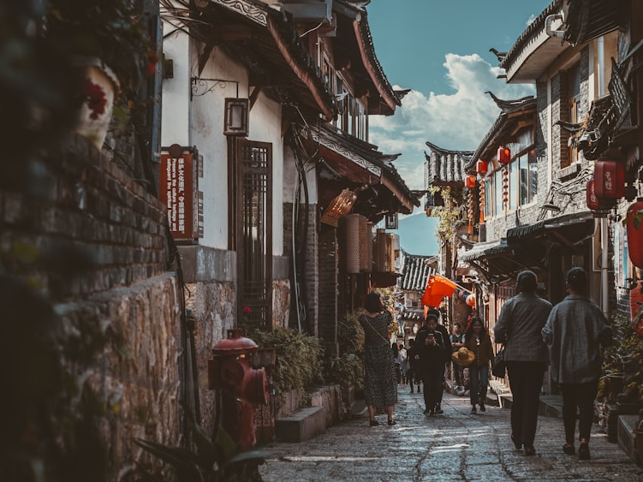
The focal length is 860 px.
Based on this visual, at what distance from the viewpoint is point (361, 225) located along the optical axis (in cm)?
1835

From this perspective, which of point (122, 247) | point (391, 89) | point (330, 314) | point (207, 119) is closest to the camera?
point (122, 247)

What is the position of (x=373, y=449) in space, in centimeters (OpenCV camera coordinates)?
(54, 216, 896)

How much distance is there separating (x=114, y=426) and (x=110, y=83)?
4.52ft

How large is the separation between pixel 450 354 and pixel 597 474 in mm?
7498

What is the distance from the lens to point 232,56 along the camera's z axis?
35.8 ft

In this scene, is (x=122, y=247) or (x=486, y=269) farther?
(x=486, y=269)

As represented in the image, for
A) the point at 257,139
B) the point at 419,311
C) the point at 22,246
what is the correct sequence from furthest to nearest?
the point at 419,311, the point at 257,139, the point at 22,246

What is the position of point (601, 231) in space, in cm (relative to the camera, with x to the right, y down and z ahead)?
(508, -17, 1557)

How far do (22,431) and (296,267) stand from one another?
12.9 metres

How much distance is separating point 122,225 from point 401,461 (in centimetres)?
451

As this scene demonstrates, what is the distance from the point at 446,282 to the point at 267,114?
58.0 feet

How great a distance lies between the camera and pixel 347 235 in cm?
1799

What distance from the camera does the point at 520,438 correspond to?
27.1ft

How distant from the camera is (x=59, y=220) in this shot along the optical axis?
9.48ft

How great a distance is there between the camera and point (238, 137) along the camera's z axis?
425 inches

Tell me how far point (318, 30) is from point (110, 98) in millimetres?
12822

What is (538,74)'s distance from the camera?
67.7ft

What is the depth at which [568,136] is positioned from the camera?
62.0 ft

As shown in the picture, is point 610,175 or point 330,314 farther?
point 330,314

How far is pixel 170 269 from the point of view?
262 inches

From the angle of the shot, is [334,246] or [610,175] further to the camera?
[334,246]

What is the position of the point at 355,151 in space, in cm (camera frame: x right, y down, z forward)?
(62, -160, 1552)
